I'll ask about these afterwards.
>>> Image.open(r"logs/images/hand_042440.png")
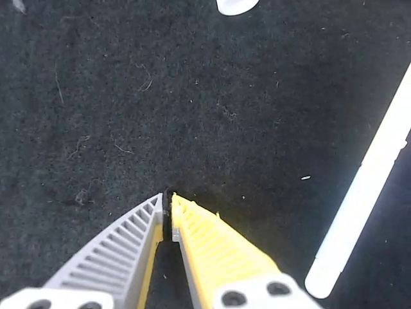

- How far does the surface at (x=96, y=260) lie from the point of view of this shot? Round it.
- Roughly 9 cm.
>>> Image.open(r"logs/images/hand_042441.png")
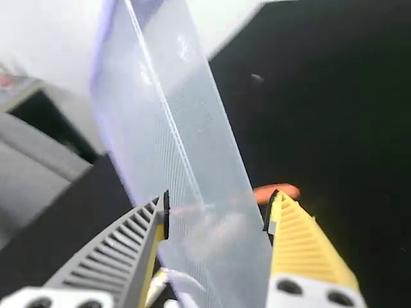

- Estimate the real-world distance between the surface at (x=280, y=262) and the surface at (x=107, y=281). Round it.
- Roughly 5 cm.
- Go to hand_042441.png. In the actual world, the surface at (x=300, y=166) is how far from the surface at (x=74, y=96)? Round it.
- Roughly 165 cm.
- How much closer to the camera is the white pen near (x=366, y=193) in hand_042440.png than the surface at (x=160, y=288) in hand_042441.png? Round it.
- 15 cm.
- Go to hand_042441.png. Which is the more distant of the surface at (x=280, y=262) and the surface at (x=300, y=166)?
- The surface at (x=300, y=166).
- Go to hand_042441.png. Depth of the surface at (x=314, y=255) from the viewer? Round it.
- Roughly 9 cm.
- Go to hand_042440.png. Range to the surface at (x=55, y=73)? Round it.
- Roughly 15 cm.
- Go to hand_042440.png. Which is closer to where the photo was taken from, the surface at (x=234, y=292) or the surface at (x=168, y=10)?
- The surface at (x=234, y=292).
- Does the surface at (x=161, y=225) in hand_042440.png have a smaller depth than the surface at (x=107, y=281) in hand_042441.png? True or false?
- False.
